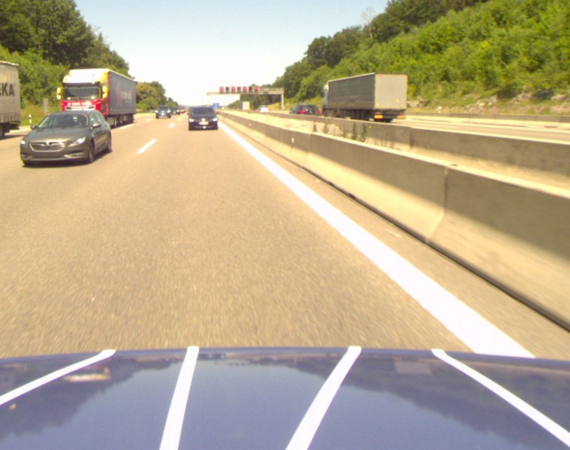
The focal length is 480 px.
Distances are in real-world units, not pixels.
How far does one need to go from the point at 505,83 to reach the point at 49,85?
190 feet

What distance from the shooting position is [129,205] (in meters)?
7.77

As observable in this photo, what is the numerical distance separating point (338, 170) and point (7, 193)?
21.0 ft

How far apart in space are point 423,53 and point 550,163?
246ft

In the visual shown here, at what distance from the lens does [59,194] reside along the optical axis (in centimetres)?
851

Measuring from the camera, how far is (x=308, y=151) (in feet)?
36.6

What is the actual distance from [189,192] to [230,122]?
2721 centimetres

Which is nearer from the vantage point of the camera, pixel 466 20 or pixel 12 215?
pixel 12 215

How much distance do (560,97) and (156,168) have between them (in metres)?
42.4

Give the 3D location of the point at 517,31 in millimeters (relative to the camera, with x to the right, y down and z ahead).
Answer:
(25136, -21606, 54955)

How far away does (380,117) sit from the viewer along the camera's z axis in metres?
38.3

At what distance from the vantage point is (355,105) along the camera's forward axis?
4343cm

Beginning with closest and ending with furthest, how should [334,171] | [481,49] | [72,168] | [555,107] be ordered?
[334,171]
[72,168]
[555,107]
[481,49]

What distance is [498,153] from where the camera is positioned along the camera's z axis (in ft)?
28.1

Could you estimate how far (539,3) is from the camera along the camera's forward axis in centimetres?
5994

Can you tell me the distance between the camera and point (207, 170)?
11.7 meters

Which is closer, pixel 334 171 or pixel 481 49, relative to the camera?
pixel 334 171

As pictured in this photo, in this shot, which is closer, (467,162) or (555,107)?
(467,162)

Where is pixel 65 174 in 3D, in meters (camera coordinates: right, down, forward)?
(-5.39, -1.15, 11.04)

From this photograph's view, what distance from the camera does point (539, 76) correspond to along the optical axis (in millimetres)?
49475

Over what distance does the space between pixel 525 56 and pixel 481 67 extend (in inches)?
449

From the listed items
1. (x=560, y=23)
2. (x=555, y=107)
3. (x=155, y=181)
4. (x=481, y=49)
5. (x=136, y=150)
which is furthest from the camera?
(x=481, y=49)

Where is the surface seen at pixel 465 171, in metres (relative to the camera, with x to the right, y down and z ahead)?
(3.17, -1.08, 9.51)
